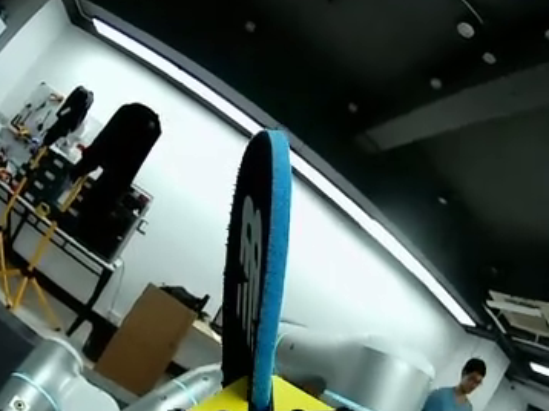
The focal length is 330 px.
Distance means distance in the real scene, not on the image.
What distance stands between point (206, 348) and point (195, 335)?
20.0cm

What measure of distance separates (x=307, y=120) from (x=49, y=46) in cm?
312.4

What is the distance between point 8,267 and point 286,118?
10.313ft

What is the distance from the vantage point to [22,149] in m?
2.551

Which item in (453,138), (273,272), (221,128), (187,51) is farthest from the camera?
(221,128)

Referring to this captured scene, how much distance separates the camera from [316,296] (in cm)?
346.2

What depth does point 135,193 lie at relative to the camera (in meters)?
2.707

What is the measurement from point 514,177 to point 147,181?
348.5 centimetres

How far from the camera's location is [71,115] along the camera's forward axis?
215.6 cm

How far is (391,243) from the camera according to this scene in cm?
350.7

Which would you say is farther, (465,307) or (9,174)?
(465,307)

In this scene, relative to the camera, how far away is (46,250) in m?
2.642

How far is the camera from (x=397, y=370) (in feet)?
1.000

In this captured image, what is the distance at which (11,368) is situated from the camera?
514mm

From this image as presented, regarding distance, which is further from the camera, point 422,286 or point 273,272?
point 422,286

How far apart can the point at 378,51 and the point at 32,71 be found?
139.53 inches

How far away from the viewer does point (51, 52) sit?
2.793 m

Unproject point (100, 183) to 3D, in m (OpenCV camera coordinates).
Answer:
(-1.188, -0.188, 2.004)

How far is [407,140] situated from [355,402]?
2.705m

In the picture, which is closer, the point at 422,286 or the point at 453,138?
the point at 453,138

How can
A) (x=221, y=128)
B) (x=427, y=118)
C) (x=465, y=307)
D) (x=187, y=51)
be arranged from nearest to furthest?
(x=427, y=118), (x=187, y=51), (x=221, y=128), (x=465, y=307)

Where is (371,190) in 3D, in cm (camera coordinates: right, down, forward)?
(104.4, -17.5, 338.6)

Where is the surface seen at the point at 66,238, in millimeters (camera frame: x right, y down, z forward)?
(-1727, 218, 2295)
